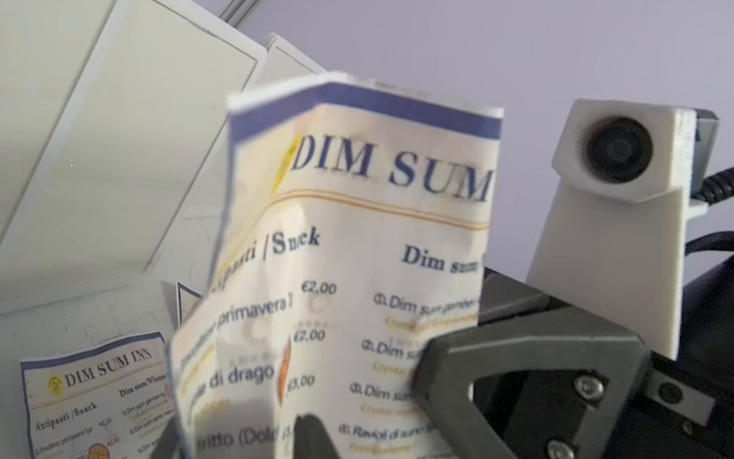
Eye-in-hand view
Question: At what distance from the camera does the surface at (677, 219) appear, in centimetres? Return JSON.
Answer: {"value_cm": 17.7}

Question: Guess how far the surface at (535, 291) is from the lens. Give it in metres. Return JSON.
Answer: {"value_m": 0.186}

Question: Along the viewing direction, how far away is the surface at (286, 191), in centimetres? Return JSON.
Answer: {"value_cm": 9.8}

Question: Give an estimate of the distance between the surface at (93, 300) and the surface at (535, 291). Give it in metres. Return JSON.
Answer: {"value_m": 0.310}

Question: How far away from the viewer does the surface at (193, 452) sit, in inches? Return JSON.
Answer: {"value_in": 3.1}

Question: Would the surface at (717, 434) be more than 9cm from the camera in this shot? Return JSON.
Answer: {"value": true}

